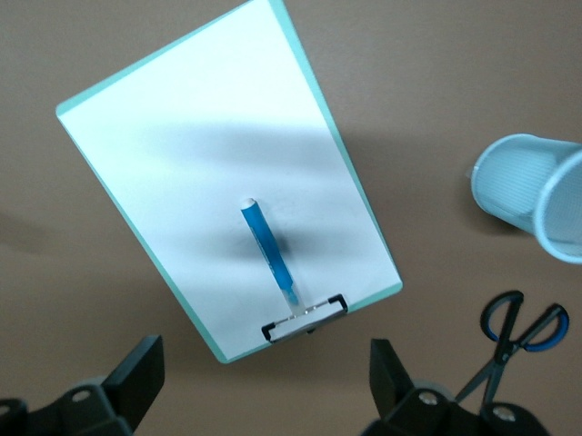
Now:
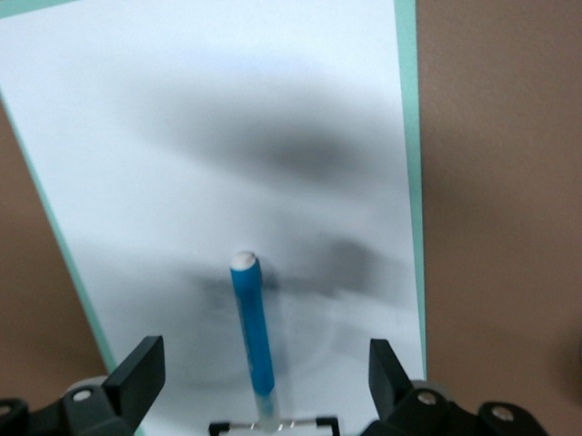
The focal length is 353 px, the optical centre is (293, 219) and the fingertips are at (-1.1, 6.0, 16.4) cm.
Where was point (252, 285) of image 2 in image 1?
[257, 216]
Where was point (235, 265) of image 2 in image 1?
[243, 207]
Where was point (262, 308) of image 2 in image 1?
[269, 229]
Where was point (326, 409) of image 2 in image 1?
[333, 290]
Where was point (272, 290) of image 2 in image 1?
[271, 218]
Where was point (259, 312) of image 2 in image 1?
[267, 232]
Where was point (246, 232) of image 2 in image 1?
[244, 187]
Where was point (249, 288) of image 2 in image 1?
[256, 218]
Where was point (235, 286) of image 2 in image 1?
[247, 220]
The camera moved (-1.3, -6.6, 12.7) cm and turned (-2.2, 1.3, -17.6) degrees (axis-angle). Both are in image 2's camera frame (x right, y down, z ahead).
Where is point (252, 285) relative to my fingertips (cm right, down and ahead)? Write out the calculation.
In image 1: (257, 216)
Lens distortion: small
With the camera's turn undone = (257, 216) rotated by (2.2, -1.3, 17.6) degrees = (254, 191)
Shift in y = 191 - 285 = -94 px
Pixels from centre = 191 - 219 = -28 px
Depth = (focal length * move down - pixels from centre * move ahead) / shift = (353 * (-6.6) - (-28) * 12.7) / (-94) = (-2329.8 - (-355.6)) / (-94) = -1974.2 / (-94) = 21.0 cm
Right of the camera = (x - centre x) * depth / focal length = (252 - 293) * 21.0 / 353 = -2.4 cm
Down from the camera = (y - centre y) * depth / focal length = (285 - 219) * 21.0 / 353 = 3.9 cm
From the fingertips = (right, down, depth) - fingertips = (-2.4, 3.9, 21.0) - (-1.1, 6.0, 16.4) = (-1.3, -2.1, 4.6) cm
Between the fingers? no
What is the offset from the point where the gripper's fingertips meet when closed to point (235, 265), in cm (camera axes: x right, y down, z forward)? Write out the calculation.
In image 1: (243, 207)
Lens distortion: small
With the camera's turn undone = (243, 207) rotated by (2.2, -1.3, 17.6) degrees = (243, 178)
Shift in y = 178 - 265 = -87 px
Pixels from centre = 178 - 219 = -41 px
Depth = (focal length * move down - pixels from centre * move ahead) / shift = (353 * (-6.6) - (-41) * 12.7) / (-87) = (-2329.8 - (-520.7)) / (-87) = -1809.1 / (-87) = 20.8 cm
Right of the camera = (x - centre x) * depth / focal length = (235 - 293) * 20.8 / 353 = -3.4 cm
Down from the camera = (y - centre y) * depth / focal length = (265 - 219) * 20.8 / 353 = 2.7 cm
From the fingertips = (right, down, depth) - fingertips = (-3.4, 2.7, 20.8) - (-1.1, 6.0, 16.4) = (-2.3, -3.3, 4.4) cm
Between the fingers? no
